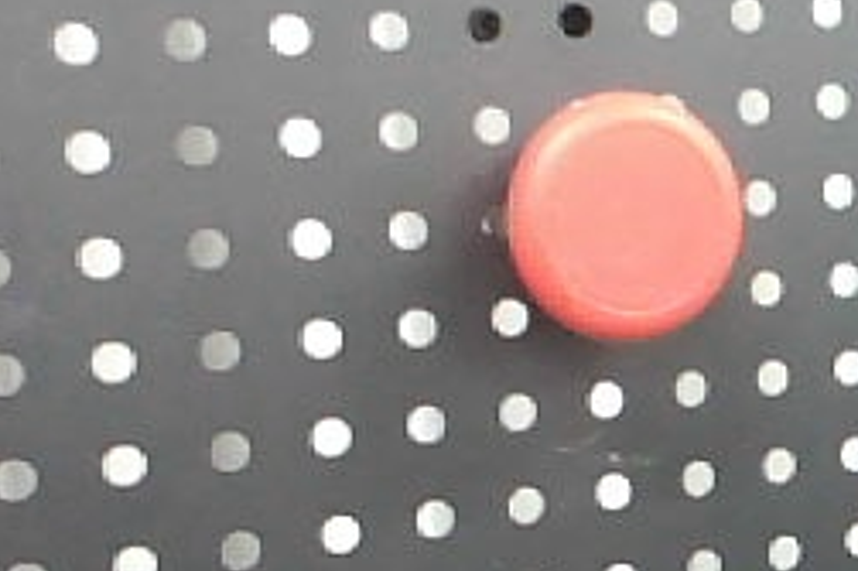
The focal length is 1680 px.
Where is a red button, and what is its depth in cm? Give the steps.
Position in the image: (623, 213)
Edge pixels: (625, 94), (625, 340)
Size in the image = 340 − 94 = 246 px
Real size ≈ 3.8 cm
Depth = focal length × real size / size in the image = 1680 × 3.8 / 246 = 26.0 cm
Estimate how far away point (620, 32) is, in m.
0.279
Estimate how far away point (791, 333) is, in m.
0.295
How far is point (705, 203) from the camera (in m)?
0.265
